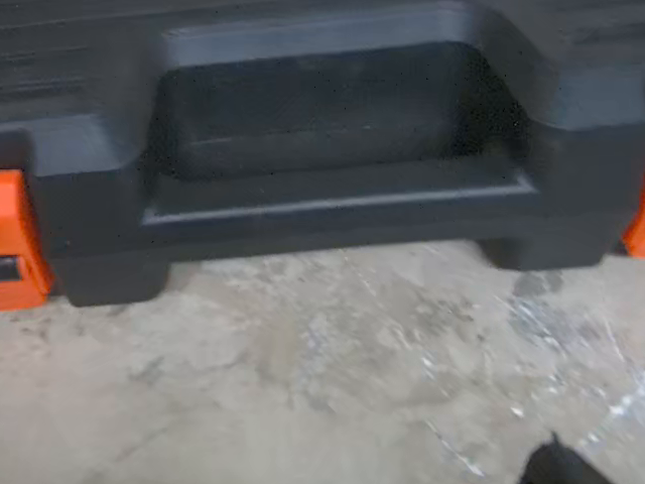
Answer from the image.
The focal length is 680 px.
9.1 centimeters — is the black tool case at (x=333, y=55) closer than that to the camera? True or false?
false
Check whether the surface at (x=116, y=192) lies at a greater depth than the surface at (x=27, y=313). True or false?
false
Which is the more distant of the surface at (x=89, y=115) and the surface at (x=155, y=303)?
The surface at (x=155, y=303) is farther.
